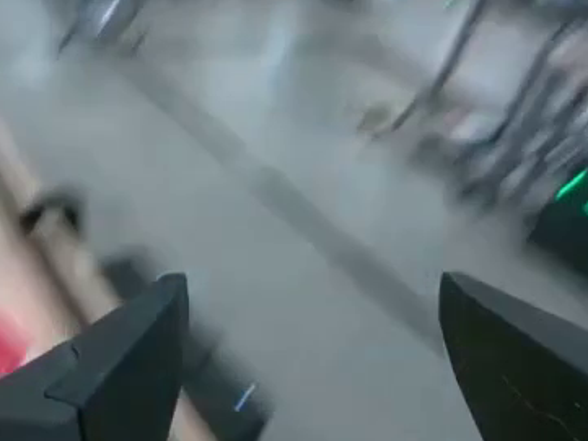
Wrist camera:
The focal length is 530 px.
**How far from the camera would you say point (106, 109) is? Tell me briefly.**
Roughly 2.60 m.

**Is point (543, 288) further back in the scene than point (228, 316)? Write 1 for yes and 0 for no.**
1

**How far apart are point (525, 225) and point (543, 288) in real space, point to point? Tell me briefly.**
About 0.54 m.

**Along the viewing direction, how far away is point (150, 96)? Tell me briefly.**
Maybe 2.85 m.

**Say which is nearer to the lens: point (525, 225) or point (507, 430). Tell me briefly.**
point (507, 430)

